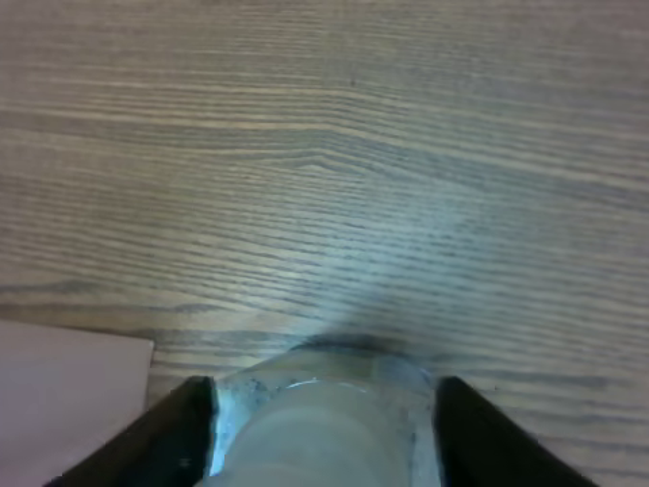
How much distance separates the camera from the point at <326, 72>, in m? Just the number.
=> 0.239
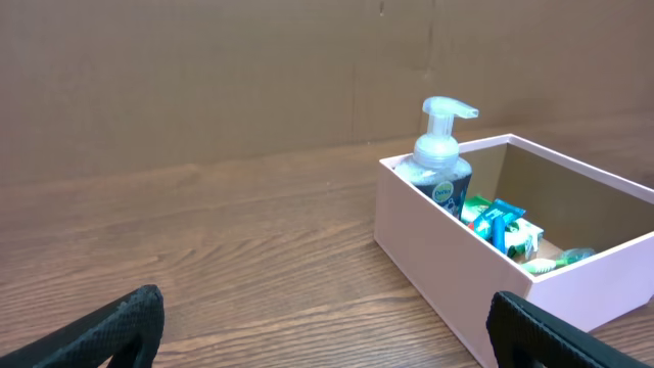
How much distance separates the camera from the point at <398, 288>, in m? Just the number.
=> 0.324
